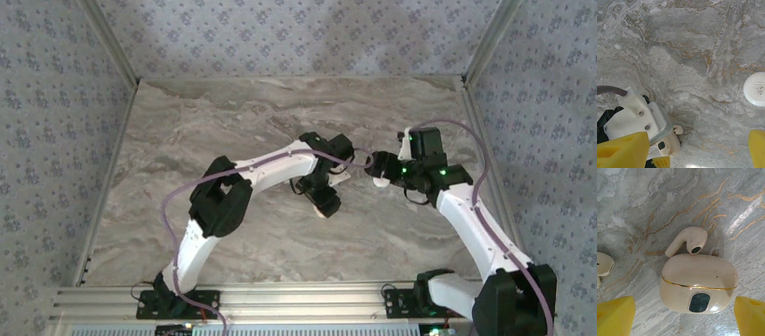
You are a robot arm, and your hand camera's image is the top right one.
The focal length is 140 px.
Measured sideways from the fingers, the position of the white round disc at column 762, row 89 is 89 millimetres to the right.
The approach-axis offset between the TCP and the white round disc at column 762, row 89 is 99 millimetres.
